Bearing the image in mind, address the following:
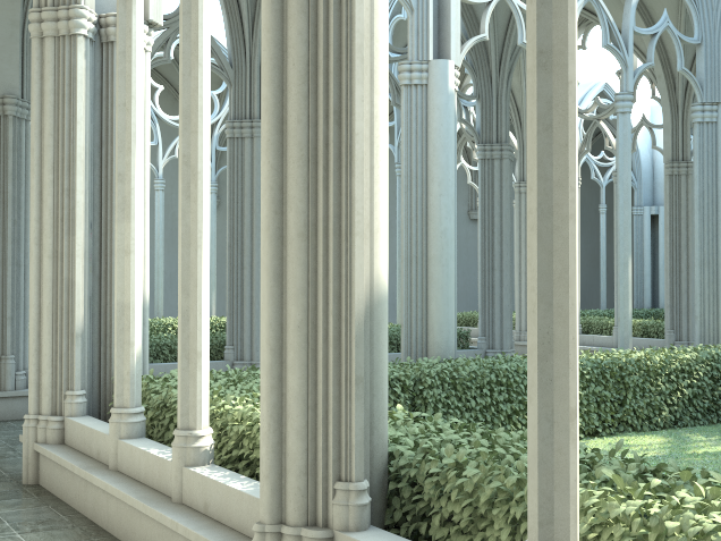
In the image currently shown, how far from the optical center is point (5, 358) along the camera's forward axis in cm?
1271

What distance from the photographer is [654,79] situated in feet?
64.6

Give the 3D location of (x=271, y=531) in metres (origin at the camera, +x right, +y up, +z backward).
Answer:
(-0.41, -1.21, -4.68)

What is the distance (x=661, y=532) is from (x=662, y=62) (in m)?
17.2

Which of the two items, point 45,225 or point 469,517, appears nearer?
point 469,517

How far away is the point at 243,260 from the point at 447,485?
10.3 metres

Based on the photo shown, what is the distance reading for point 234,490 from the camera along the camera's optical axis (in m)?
5.55

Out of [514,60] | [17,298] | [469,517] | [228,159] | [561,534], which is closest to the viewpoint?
[561,534]

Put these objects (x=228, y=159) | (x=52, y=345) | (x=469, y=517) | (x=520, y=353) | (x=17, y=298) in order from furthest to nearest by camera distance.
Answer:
(x=520, y=353) → (x=228, y=159) → (x=17, y=298) → (x=52, y=345) → (x=469, y=517)

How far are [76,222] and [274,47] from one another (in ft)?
14.3

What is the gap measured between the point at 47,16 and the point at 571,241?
657cm

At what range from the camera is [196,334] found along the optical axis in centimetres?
625

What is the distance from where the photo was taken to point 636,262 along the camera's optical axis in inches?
1209

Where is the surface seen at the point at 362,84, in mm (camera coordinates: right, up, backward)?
(9, 859, -4636)

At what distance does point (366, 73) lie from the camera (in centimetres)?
474

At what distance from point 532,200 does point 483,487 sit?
1.53 m

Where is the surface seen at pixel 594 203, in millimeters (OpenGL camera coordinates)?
(8327, 2381, -35521)

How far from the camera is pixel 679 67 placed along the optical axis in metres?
12.8

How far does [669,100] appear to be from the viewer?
63.6 feet

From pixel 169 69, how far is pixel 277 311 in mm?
23099

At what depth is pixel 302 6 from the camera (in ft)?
15.4

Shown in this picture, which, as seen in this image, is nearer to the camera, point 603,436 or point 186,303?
point 186,303

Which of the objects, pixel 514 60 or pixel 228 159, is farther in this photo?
pixel 514 60
